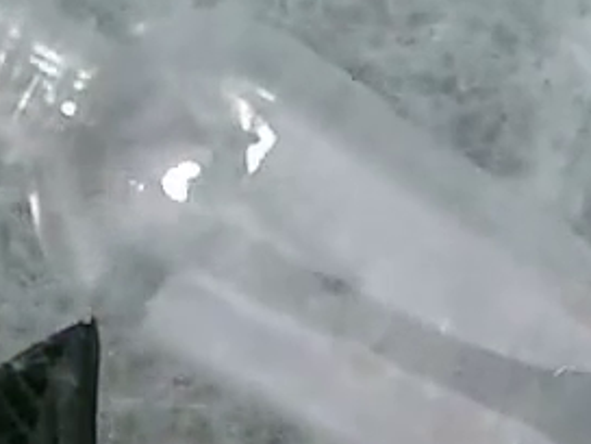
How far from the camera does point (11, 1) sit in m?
0.135

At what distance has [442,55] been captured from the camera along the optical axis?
0.488 ft

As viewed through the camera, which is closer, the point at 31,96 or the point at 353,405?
the point at 31,96

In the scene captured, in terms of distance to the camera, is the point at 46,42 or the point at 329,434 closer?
the point at 46,42

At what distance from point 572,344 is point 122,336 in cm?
7.6

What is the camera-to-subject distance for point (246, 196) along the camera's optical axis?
153 mm

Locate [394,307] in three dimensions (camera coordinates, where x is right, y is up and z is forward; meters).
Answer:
(0.016, -0.014, 0.165)

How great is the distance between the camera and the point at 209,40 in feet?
0.468

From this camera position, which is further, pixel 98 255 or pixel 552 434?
pixel 552 434

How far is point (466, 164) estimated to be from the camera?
15.7 cm

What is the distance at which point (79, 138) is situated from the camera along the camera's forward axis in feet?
0.479

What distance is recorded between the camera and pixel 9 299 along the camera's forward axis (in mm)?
154

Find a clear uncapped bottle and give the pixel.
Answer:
[287,227]

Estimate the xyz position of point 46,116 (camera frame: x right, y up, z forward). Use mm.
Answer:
(-37, 16, 143)

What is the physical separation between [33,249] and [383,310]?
2.29 inches

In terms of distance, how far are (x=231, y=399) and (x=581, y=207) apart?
0.065 m

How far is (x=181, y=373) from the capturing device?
164mm

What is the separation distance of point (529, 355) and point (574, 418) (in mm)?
16
